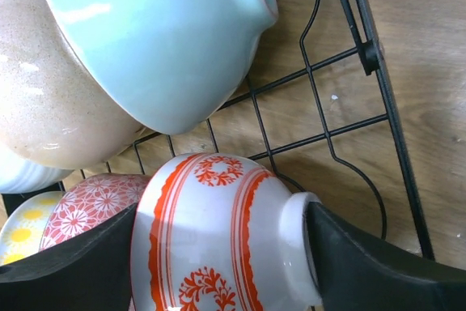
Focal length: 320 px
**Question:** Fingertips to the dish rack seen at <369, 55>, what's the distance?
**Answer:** 0.089m

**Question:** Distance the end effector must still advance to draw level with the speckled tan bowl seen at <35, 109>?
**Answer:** 0.037m

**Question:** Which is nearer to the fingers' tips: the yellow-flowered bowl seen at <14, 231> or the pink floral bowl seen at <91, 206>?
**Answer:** The pink floral bowl

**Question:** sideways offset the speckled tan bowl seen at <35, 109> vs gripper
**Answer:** Left 0.091m

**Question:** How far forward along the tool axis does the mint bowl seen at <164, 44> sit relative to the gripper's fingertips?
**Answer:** 0.029m

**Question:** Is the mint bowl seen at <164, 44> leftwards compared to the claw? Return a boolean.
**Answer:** True

